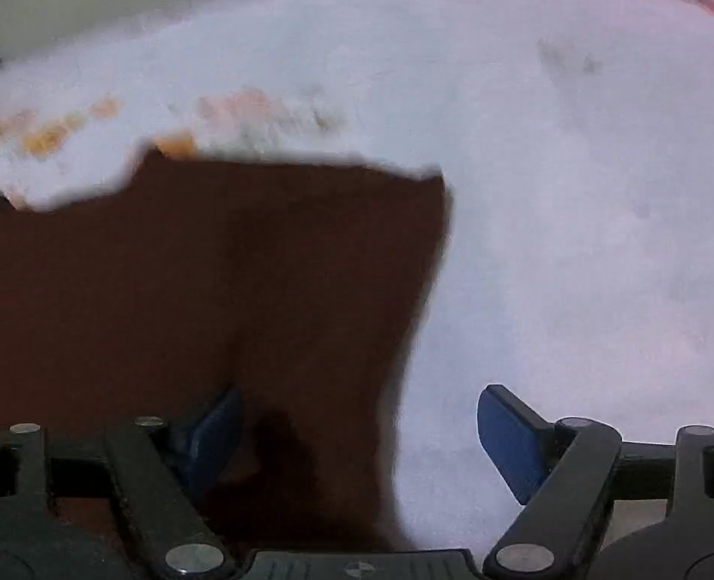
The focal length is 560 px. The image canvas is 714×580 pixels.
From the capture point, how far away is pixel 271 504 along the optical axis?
0.135 metres

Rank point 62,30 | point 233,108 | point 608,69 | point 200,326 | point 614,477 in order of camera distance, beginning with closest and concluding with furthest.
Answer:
point 614,477, point 200,326, point 608,69, point 233,108, point 62,30

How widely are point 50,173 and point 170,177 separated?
15.6 centimetres

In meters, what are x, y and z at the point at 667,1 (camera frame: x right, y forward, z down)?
(0.257, 0.369, -0.234)

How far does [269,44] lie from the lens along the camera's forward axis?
488 mm

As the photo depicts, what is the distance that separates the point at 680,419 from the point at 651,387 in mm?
15

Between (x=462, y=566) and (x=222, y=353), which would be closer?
(x=462, y=566)

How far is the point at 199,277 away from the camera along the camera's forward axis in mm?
223

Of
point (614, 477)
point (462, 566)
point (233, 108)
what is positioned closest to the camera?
point (462, 566)

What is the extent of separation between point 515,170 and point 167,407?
18.2 cm

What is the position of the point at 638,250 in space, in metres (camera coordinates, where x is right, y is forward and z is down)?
(0.109, 0.199, -0.014)

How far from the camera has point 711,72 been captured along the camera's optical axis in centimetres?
30.0

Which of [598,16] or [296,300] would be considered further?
[598,16]

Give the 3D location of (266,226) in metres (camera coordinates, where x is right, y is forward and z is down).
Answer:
(-0.039, 0.238, -0.027)

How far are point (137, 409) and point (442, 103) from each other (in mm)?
243

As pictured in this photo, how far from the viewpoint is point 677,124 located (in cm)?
26.0

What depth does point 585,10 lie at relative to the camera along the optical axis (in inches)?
15.19

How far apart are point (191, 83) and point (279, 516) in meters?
0.415

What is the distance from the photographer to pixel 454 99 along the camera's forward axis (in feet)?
1.041

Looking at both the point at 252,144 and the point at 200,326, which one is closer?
the point at 200,326

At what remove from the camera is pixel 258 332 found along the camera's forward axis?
0.197 metres

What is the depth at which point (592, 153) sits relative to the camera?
9.91 inches

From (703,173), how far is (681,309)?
96 millimetres
